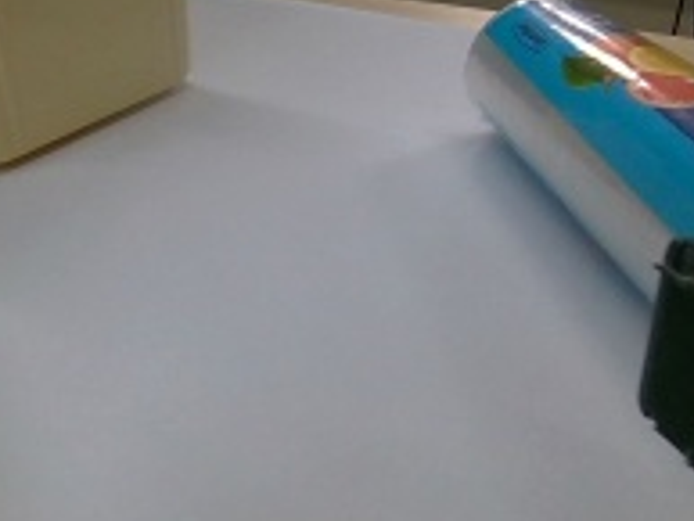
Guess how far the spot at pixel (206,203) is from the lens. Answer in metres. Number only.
0.311
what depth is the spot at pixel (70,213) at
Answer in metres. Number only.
0.305
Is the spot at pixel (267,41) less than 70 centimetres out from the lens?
yes
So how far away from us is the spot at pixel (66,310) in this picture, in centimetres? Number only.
25.2
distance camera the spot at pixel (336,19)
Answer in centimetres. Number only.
49.7
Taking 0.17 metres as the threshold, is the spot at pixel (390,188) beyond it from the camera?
yes
